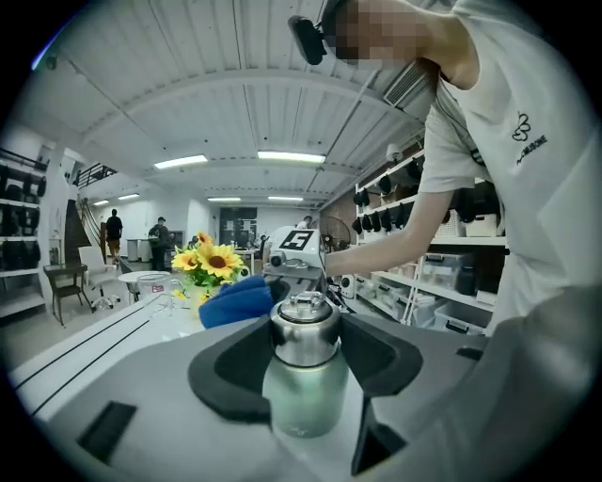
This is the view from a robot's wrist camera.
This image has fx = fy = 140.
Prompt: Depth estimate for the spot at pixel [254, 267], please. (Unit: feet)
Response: roughly 11.1 feet

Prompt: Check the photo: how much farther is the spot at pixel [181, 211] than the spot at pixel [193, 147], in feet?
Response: roughly 4.5 feet

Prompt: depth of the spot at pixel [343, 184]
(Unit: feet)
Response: roughly 13.4 feet

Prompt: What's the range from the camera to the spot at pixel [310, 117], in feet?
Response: roughly 5.7 feet

